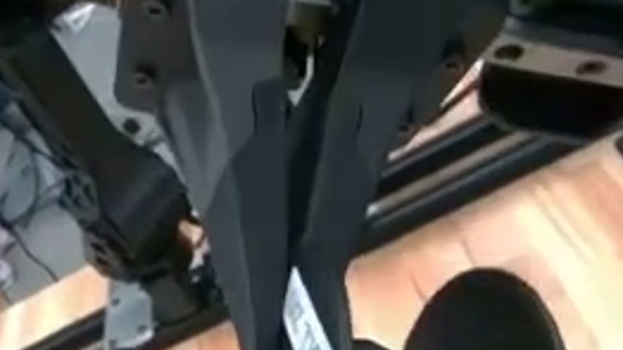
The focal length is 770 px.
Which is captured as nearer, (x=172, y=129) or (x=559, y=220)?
(x=172, y=129)

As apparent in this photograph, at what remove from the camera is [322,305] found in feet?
0.419

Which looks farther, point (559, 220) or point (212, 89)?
point (559, 220)

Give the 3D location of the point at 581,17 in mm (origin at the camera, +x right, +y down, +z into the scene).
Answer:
(56, -33, 179)

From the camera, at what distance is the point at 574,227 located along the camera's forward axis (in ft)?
1.835

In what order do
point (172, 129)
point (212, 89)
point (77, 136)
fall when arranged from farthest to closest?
1. point (77, 136)
2. point (172, 129)
3. point (212, 89)

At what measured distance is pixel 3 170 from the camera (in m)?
2.952

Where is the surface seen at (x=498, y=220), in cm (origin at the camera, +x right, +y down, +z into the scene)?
(13.4, 3.5, 59.6)

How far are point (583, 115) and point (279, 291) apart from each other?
0.342 feet

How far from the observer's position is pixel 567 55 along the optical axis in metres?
0.179

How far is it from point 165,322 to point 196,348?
0.037 metres

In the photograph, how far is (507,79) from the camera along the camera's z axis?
0.652ft

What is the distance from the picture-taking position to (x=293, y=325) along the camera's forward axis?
0.131m

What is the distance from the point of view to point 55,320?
74.1cm

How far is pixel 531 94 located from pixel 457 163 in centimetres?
44.4

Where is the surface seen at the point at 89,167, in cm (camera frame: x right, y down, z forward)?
(-15.8, -0.5, 53.4)

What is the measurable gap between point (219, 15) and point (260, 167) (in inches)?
1.10

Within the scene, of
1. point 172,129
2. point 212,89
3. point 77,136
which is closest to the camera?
point 212,89

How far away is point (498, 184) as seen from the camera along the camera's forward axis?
61.8 cm

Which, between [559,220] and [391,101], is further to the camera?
[559,220]

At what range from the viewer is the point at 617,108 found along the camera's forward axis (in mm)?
202

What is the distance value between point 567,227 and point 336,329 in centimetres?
47.1
